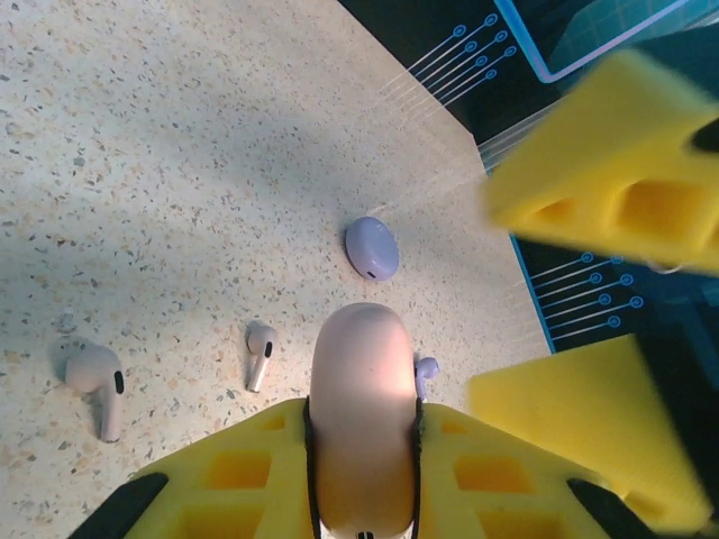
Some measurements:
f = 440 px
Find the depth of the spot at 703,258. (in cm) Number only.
6.8
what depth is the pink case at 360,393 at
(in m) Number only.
0.075
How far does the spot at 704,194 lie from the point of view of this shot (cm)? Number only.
6.3
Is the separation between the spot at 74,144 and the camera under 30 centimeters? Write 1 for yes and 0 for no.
1
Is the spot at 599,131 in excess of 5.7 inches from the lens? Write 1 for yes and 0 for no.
0
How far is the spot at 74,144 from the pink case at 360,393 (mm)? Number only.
178
